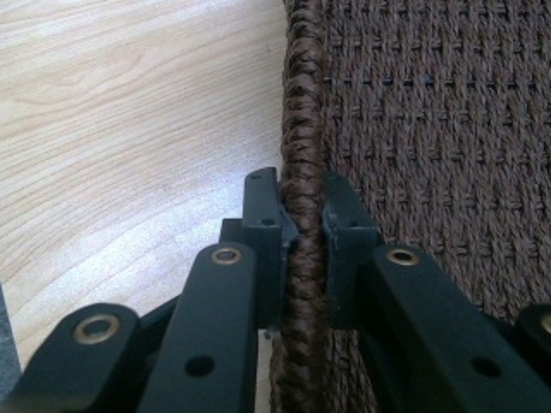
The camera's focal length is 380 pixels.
Give me the depth of point (191, 49). Tell me briefly.
Answer: Somewhere near 22.6 centimeters.
Which is closer to the camera if you compare point (278, 126) and point (291, 162)? Answer in a sentence.
Answer: Point (291, 162) is closer.
Who is nearer to the camera, point (424, 78) or point (469, 365)? Tell me briefly.
Answer: Should be point (469, 365).
